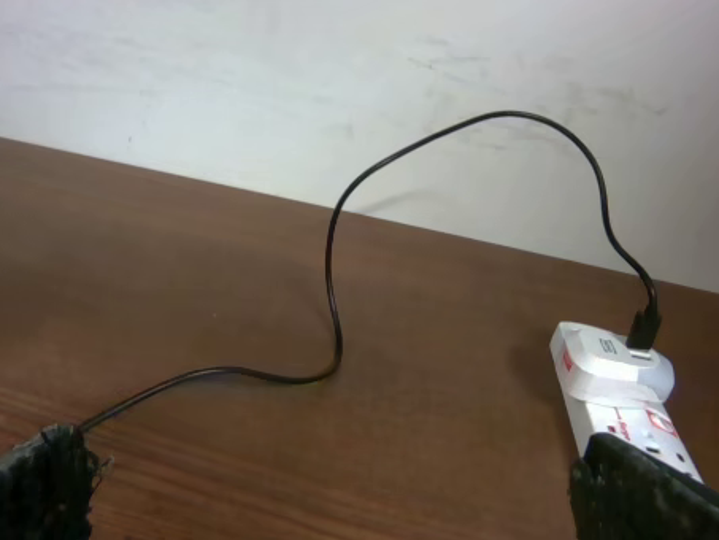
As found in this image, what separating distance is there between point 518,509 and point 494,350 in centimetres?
15.6

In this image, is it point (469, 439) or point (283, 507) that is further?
point (469, 439)

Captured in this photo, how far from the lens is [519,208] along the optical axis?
61.6 cm

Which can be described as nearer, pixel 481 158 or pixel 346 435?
pixel 346 435

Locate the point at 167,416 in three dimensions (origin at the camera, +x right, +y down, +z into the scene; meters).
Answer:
(-0.117, 0.089, 0.309)

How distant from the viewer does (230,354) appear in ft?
1.212

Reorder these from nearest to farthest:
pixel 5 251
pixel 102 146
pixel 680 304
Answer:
pixel 5 251 → pixel 680 304 → pixel 102 146

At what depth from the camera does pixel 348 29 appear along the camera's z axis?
0.545 m

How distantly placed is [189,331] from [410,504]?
0.202m

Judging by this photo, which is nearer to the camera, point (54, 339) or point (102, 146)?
point (54, 339)

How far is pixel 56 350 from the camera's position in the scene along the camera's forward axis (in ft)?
1.113

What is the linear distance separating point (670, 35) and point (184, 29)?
506 mm

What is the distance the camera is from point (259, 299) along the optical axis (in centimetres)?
43.9

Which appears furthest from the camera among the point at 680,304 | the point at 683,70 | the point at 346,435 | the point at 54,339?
the point at 680,304

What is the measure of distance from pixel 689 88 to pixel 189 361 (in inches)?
21.72

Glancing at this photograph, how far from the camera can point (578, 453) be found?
1.144ft

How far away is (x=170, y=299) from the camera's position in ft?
1.360

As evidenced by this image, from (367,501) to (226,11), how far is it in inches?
20.04

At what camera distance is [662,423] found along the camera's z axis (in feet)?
1.147

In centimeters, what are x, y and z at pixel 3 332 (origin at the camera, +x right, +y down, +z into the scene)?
(-24.5, 4.3, 34.3)

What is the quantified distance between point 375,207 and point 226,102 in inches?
8.50

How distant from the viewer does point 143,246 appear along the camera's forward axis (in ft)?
1.568

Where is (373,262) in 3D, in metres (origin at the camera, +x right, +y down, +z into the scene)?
(0.014, -0.008, 0.538)
